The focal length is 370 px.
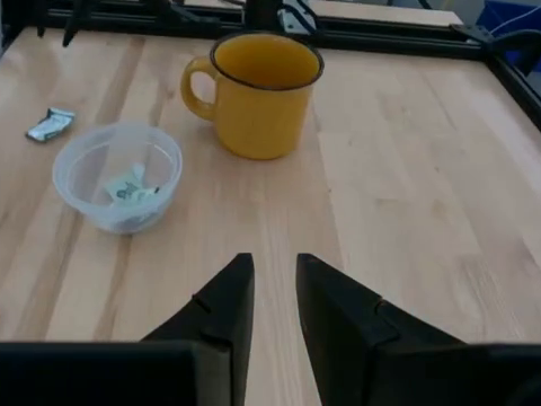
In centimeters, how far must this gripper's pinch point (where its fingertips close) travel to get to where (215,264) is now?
20.9

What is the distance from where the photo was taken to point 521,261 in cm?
36.0

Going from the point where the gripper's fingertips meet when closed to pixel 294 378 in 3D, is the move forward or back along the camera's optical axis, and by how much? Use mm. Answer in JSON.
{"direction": "forward", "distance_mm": 152}

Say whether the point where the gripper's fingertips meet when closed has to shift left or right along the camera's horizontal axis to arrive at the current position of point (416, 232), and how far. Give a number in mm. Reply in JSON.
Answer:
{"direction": "right", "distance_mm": 138}

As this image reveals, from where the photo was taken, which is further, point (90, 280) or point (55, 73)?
point (55, 73)

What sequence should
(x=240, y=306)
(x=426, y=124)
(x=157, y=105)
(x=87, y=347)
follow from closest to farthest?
(x=87, y=347) < (x=240, y=306) < (x=157, y=105) < (x=426, y=124)

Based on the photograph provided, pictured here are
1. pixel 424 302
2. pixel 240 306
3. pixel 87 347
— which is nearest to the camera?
pixel 87 347

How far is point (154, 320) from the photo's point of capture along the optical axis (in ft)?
0.89

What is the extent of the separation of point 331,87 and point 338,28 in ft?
0.54

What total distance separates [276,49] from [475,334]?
324 mm

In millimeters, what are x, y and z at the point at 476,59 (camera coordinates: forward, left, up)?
(614, -326, 229)

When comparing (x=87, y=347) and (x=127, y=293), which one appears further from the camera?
(x=127, y=293)

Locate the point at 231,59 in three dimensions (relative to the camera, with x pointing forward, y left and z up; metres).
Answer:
(0.383, 0.041, 0.150)

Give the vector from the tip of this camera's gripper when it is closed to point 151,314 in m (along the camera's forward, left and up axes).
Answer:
(0.164, 0.092, -0.066)

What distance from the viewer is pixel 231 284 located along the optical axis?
0.08 metres

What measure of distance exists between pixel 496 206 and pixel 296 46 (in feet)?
0.88

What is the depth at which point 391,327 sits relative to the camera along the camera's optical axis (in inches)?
2.57

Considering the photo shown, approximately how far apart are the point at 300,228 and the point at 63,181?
208 millimetres

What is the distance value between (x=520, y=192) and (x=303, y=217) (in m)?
0.25

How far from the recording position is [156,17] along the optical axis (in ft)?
1.78

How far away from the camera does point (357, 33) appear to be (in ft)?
1.98

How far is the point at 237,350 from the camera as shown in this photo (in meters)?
0.06

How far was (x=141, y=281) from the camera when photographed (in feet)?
0.95

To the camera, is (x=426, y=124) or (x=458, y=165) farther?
(x=426, y=124)

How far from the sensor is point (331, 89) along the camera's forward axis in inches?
20.08

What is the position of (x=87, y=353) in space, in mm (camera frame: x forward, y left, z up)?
(34, 18, -15)

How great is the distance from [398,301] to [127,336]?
21.8cm
